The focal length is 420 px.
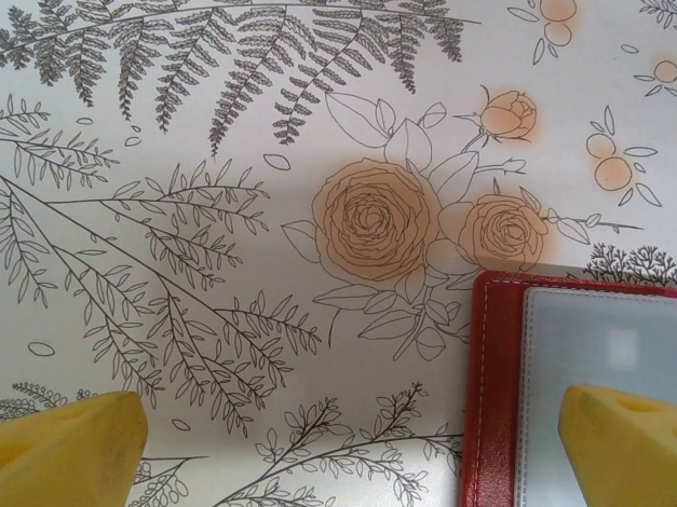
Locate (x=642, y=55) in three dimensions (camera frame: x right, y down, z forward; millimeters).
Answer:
(105, -68, 142)

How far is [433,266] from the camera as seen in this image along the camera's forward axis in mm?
131

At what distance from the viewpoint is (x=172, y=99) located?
0.136 m

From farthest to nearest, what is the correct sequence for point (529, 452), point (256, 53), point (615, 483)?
point (256, 53)
point (529, 452)
point (615, 483)

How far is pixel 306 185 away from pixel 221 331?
5.2cm

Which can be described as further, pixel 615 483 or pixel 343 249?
pixel 343 249

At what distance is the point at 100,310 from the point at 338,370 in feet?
0.242

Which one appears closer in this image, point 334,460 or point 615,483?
point 615,483

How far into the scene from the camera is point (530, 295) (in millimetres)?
122

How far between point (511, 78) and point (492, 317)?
81 millimetres

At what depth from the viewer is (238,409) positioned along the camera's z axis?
0.407 feet

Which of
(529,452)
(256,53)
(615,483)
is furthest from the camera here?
(256,53)

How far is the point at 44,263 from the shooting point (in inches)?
5.06

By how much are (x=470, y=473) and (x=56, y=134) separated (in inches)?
6.42

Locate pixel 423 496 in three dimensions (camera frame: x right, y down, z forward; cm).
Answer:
(2.5, 7.1, 12.2)

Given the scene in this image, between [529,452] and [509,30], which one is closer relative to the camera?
[529,452]

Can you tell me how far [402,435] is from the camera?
0.124m

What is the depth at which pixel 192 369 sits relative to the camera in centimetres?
12.5

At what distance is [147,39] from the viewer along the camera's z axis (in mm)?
139

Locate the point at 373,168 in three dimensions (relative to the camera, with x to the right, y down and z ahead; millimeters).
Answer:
(11, -27, 134)

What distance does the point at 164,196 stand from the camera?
13.2 cm

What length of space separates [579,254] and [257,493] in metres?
0.122

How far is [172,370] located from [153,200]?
53 mm
